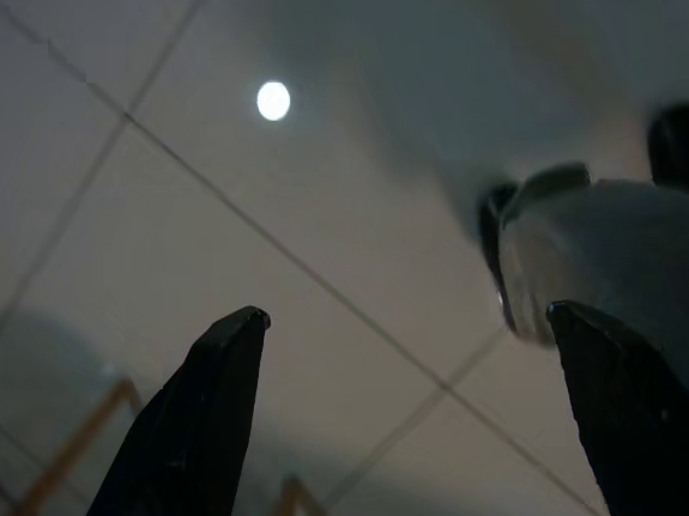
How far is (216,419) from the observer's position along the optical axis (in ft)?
0.255

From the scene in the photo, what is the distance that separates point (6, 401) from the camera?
2.736 feet

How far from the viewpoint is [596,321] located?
0.299 feet

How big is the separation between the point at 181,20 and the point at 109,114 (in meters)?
0.163

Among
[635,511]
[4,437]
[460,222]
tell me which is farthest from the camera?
[4,437]

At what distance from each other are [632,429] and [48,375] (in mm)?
934

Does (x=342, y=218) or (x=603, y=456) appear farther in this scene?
(x=342, y=218)

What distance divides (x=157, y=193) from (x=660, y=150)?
617 millimetres

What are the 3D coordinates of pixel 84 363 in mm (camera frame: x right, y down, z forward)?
(-423, 172, 805)

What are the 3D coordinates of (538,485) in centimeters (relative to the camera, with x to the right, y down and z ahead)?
(26.4, 31.0, 65.6)

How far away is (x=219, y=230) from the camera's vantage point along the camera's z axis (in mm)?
658

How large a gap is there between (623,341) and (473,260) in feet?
1.733

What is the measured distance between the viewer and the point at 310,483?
0.723 metres

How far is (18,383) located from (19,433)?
88 millimetres

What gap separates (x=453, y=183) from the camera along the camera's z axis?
579 millimetres

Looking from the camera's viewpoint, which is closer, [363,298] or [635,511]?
[635,511]

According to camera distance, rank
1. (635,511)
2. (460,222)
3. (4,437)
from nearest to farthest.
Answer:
1. (635,511)
2. (460,222)
3. (4,437)

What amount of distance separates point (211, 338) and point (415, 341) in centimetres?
56.4

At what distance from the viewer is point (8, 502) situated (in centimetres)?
85.5

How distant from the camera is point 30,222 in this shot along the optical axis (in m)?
0.758

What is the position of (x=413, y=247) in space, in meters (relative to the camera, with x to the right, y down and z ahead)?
(0.086, -0.013, 0.603)

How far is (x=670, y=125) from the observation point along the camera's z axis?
1.662 feet

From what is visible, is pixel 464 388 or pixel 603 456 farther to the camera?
pixel 464 388
